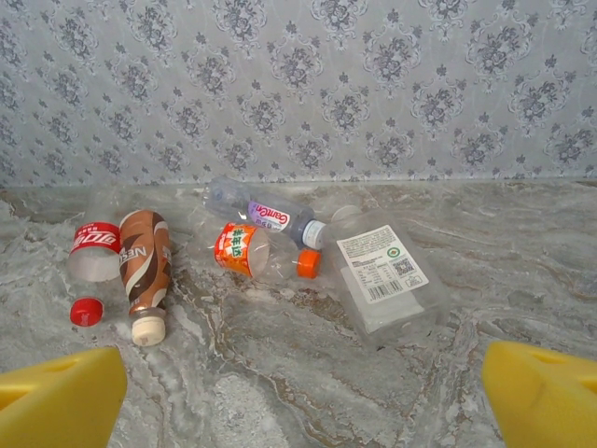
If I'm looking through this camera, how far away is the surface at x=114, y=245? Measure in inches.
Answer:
Approx. 17.4 inches
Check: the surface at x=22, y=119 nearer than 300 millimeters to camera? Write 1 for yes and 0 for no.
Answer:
0
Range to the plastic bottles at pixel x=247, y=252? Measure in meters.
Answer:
Approx. 0.392 meters
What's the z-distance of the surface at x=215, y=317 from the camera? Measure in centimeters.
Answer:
Approx. 39.9 centimeters
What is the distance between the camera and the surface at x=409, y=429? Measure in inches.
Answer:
Approx. 11.5 inches
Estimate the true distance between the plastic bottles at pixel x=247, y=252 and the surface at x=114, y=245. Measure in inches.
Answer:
Approx. 6.9 inches
